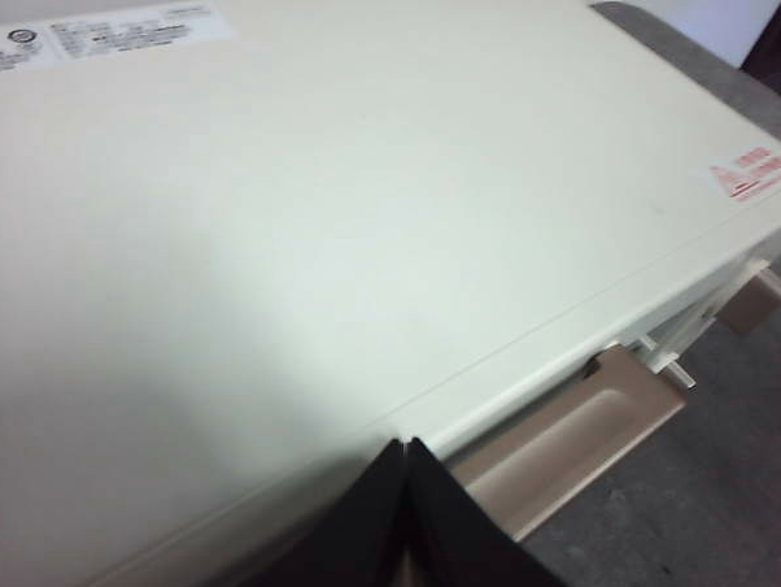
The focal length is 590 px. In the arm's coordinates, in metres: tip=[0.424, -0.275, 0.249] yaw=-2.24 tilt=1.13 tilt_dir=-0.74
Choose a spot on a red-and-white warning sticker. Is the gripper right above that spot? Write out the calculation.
Red-and-white warning sticker: at (764, 168)
Where the gripper would land: (405, 477)
Gap right in the image: about 0.146 m
Gap up in the image: about 0.143 m
Image right, in the arm's axes = (cos(yaw), sin(yaw)) = (cos(-2.24), sin(-2.24)) = (-0.620, -0.784)
Image up, in the arm's axes = (-sin(yaw), cos(yaw)) = (0.784, -0.620)
Move = gap right * image right + gap up * image up = 0.146 * (-0.620, -0.784) + 0.143 * (0.784, -0.620) = (0.022, -0.203) m
Target = tip + move = (0.424, -0.275) + (0.022, -0.203) = (0.446, -0.478) m
Distance to move = sqrt(0.022^2 + (-0.203)^2) = 0.204 m
Lined up (within 0.02 m)? 0.204 >= 0.02, so no
